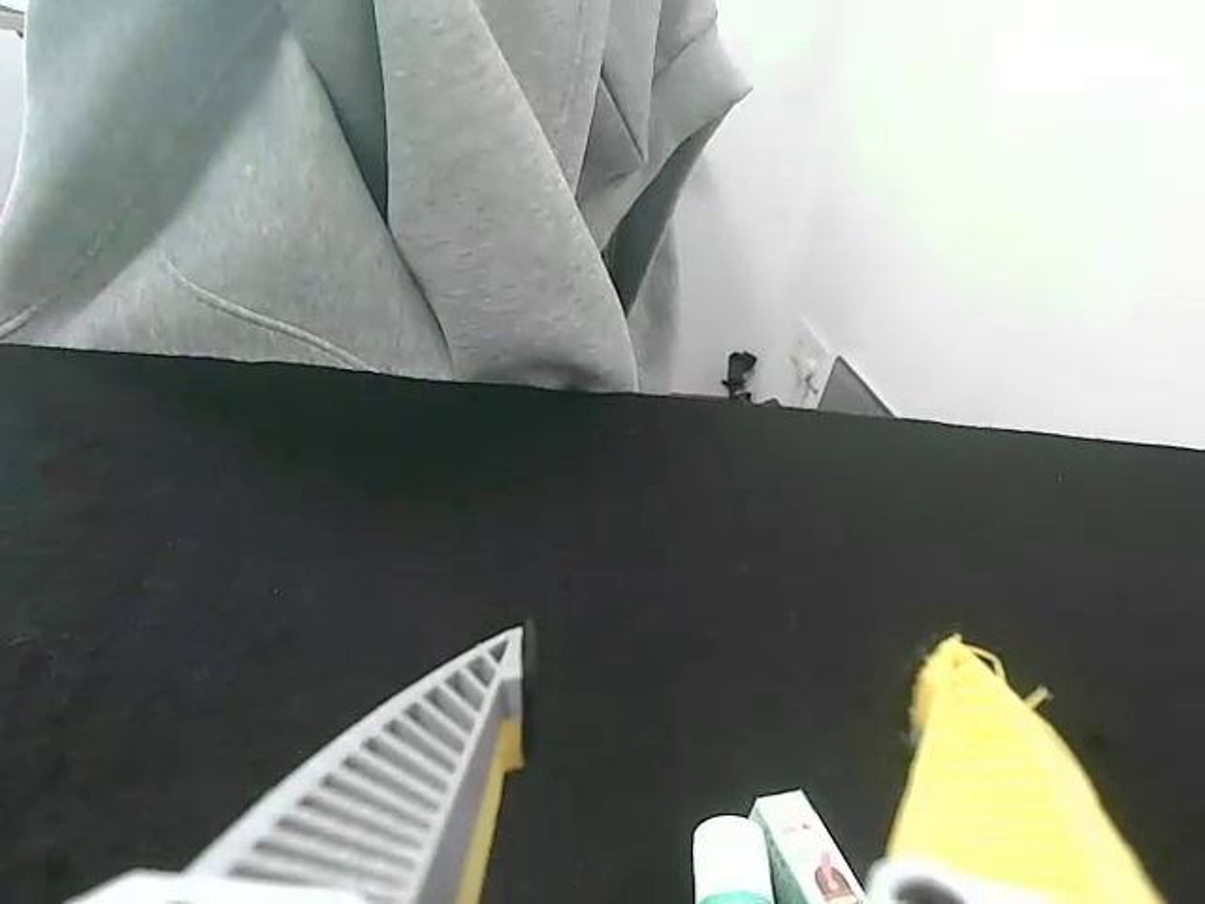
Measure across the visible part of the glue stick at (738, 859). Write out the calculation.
Real size ≈ 1.9 cm
Endpoints: (693, 859), (769, 859)
Size in the image = 769 - 693 = 76 px
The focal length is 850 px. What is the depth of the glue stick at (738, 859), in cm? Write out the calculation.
Depth = focal length · real size / size in the image = 850 · 1.9 / 76 = 21.2 cm
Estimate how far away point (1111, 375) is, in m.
0.84
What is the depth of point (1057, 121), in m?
0.92
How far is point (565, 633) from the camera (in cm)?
30.7
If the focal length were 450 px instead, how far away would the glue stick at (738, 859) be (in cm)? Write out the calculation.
Depth = focal length · real size / size in the image = 450 · 1.9 / 76 = 11.2 cm
